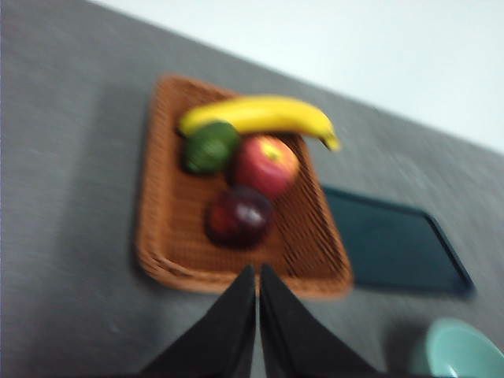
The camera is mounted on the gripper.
To center on the green fruit, the arm must translate left.
The lateral offset of the long yellow banana from the gripper fingertips is 10 mm to the left.
From the fingertips, the distance to the red-yellow apple at [266, 168] comes to 257 mm.
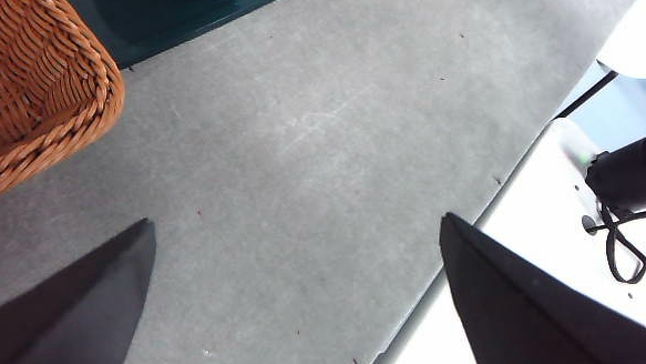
To center on the basket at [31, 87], the arm must translate left.
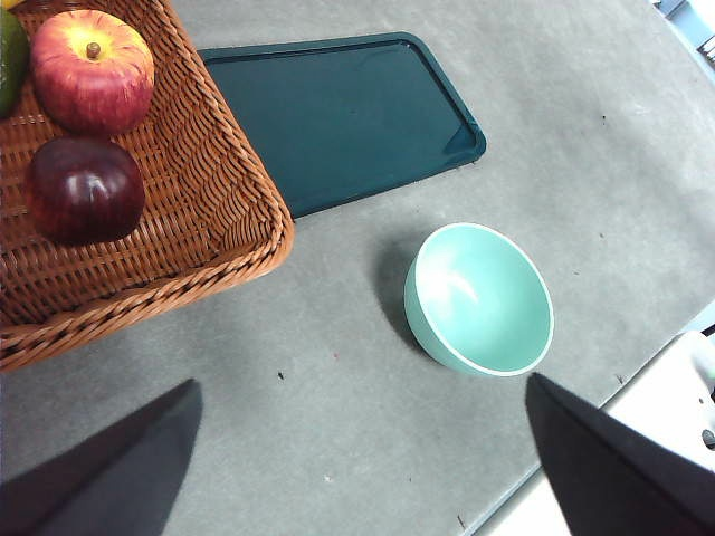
To center on the red-and-yellow apple at [91, 60], the arm must translate left.
